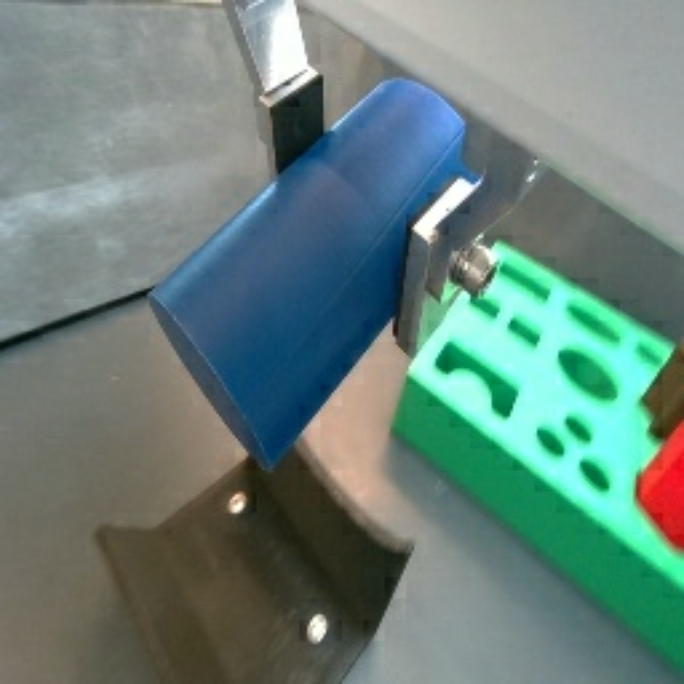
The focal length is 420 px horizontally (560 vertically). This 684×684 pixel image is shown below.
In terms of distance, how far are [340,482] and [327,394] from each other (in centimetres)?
19.7

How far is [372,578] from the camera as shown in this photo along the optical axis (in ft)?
0.727

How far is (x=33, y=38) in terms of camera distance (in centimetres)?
34.4

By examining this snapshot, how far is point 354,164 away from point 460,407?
0.691ft

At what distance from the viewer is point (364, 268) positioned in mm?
115

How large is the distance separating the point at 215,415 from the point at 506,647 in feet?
0.751

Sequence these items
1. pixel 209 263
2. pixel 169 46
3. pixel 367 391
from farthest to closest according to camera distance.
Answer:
pixel 169 46 → pixel 367 391 → pixel 209 263

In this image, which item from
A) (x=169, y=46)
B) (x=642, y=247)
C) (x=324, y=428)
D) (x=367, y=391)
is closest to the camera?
(x=324, y=428)

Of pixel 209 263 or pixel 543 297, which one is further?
pixel 543 297

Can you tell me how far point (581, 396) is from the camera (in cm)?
33.3

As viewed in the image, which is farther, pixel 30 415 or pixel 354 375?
pixel 354 375

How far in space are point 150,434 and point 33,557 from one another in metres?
0.085

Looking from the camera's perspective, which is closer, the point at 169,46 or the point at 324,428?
the point at 324,428

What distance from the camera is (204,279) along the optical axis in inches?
4.27

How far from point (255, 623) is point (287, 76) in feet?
0.679

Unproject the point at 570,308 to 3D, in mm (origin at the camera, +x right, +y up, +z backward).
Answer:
(242, 25, -424)

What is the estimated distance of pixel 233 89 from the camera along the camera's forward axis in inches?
18.01

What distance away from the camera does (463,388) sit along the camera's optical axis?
31.2 cm

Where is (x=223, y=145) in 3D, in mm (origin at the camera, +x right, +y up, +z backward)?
(-118, 156, -440)

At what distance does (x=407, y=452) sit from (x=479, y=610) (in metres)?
0.098

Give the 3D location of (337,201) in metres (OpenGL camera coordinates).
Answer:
(0.001, 0.029, -0.116)

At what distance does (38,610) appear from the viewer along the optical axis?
21.9 cm

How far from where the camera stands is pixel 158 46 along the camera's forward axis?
16.16 inches
